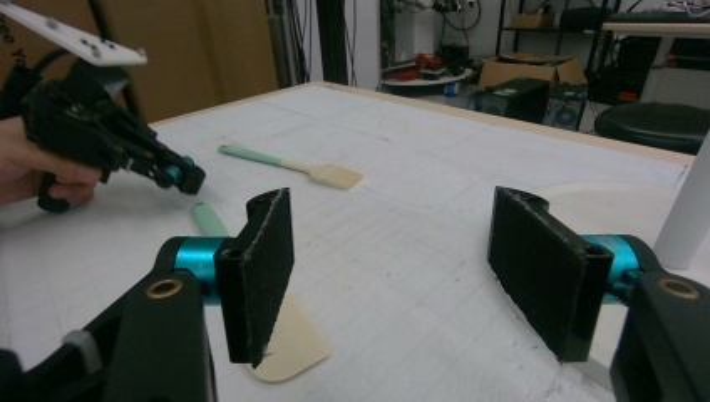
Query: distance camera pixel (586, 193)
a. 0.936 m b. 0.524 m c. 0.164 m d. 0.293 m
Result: d
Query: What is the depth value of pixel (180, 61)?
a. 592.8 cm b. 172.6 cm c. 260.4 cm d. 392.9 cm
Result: b
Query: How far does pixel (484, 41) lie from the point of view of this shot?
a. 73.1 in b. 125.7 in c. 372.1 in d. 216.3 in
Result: b
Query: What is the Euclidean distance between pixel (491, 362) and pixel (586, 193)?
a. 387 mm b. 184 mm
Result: b
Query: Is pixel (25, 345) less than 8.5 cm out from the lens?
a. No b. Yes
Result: a
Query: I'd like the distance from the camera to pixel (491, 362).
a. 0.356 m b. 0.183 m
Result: b
